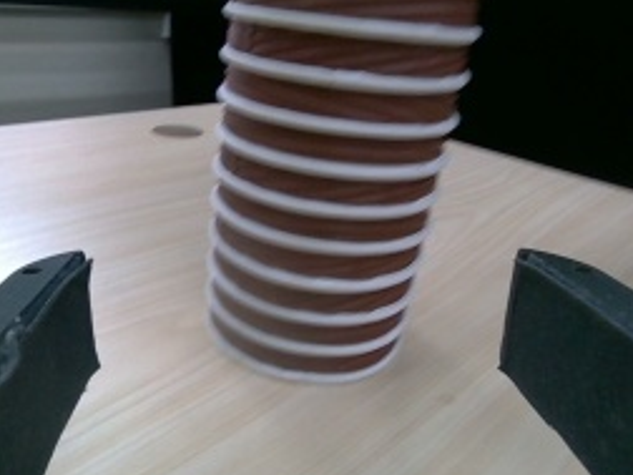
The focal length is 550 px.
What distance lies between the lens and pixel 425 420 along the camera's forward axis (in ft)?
0.668

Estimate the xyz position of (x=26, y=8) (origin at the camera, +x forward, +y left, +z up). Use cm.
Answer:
(141.0, 79.5, 62.9)

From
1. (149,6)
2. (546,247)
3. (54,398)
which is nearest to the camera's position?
(54,398)

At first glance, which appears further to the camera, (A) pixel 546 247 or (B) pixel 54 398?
(A) pixel 546 247

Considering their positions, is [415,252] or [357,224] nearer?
[357,224]

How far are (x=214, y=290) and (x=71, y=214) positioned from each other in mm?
147

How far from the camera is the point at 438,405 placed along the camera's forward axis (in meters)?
0.212

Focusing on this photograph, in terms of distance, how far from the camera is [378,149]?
0.178 m

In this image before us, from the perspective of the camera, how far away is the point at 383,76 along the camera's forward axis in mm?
167

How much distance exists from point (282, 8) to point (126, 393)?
14.1cm

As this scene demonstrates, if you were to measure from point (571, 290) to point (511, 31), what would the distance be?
0.816 meters

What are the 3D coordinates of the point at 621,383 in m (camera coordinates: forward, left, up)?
(0.079, -0.041, -0.020)

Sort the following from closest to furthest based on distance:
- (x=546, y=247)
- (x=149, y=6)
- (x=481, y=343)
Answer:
(x=481, y=343) → (x=546, y=247) → (x=149, y=6)

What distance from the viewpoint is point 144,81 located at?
69.37 inches

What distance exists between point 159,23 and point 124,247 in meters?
1.647

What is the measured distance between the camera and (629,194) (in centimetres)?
50.0

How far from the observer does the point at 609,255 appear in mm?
372

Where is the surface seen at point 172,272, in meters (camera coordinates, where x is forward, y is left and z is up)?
(0.274, 0.075, -0.018)

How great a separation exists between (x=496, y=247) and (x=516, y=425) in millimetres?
168

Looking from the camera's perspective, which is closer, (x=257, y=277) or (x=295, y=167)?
(x=295, y=167)

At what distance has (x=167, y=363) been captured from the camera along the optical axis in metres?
0.210

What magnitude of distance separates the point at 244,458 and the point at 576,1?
780 millimetres

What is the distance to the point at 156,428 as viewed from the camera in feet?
0.584
